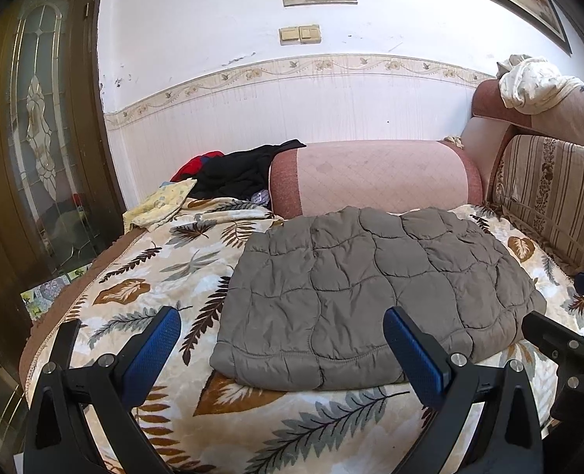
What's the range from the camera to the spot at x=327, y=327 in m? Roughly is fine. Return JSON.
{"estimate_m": 0.26}

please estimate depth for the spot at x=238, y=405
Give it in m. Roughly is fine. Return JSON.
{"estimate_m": 0.23}

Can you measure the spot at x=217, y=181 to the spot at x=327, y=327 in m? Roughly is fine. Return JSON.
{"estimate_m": 0.77}

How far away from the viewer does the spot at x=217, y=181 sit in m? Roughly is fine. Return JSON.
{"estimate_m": 0.88}

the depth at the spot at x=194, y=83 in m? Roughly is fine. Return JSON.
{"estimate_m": 0.87}

